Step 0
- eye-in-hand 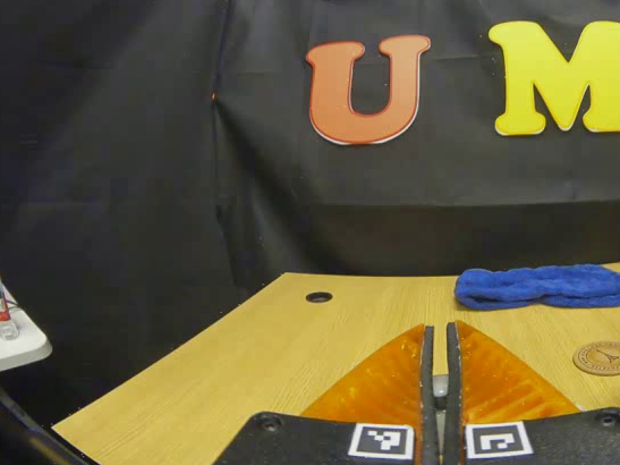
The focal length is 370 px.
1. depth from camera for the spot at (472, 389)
9.3cm.
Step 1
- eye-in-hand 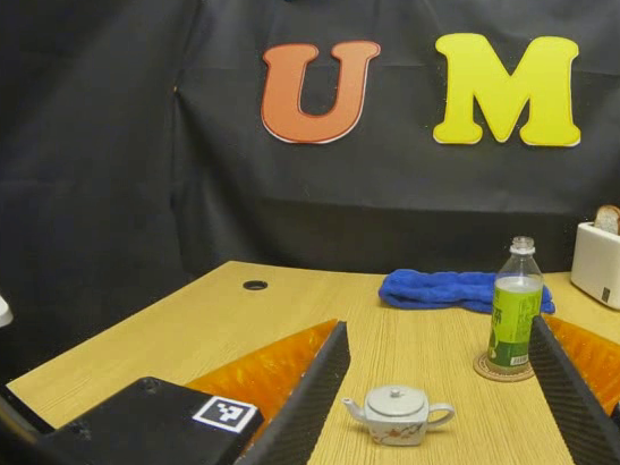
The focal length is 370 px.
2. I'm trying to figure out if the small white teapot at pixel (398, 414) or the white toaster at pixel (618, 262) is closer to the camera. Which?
The small white teapot.
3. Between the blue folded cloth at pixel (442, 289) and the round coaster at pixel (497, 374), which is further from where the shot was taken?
The blue folded cloth.
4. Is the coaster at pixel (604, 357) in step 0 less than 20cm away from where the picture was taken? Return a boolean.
False
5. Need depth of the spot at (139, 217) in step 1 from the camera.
88.1cm.
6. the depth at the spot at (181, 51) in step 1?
88.7cm.
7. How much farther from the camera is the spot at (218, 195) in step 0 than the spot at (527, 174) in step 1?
28.1cm.
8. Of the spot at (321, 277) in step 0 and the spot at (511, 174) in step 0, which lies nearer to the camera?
The spot at (511, 174) in step 0.
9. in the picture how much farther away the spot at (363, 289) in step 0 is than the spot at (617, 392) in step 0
46.9cm.
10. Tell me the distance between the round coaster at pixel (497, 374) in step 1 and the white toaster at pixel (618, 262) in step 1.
31.8cm.
